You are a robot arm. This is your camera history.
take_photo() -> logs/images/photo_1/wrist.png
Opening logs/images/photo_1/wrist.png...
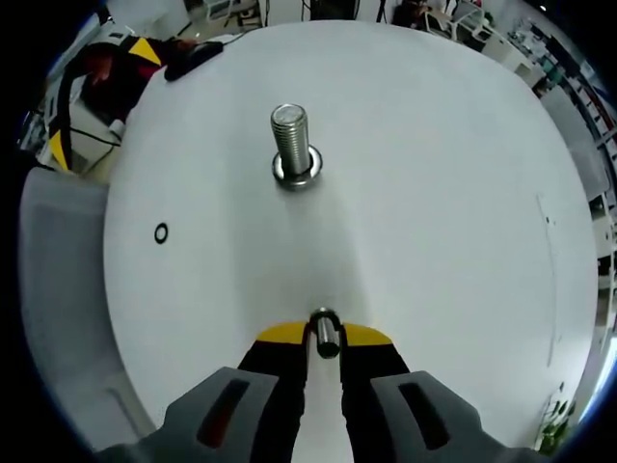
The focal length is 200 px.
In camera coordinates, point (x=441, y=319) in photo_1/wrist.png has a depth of 131 millimeters.
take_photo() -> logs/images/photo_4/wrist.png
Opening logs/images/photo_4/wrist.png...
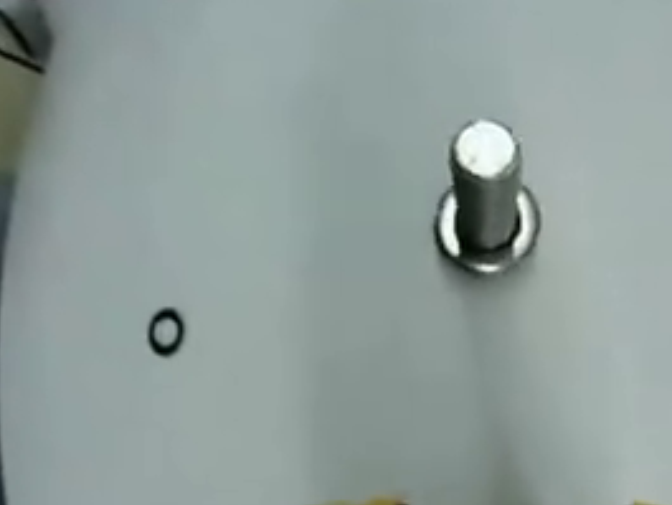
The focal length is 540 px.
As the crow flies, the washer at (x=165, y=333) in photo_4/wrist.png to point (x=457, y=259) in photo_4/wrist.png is 122 millimeters.
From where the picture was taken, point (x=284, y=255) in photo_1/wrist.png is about 142 millimeters away.
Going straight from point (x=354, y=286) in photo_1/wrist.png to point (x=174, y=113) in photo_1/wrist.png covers 281 millimeters.
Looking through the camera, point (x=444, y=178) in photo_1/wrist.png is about 156 millimeters away.
